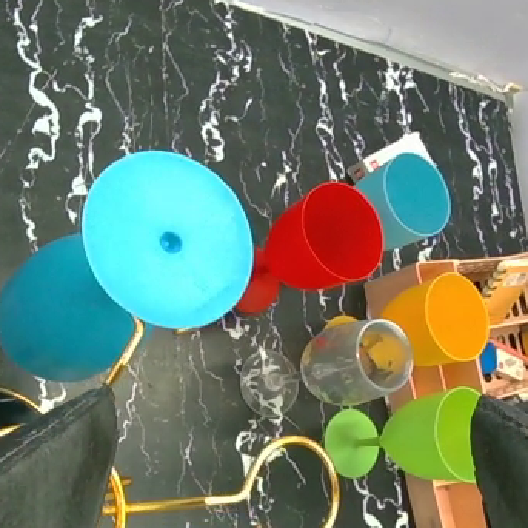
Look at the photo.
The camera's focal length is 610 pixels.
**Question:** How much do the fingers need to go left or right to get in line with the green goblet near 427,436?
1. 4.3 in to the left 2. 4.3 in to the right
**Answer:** 2.

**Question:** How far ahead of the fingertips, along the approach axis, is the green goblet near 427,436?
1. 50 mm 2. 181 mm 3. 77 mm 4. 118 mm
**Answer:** 2.

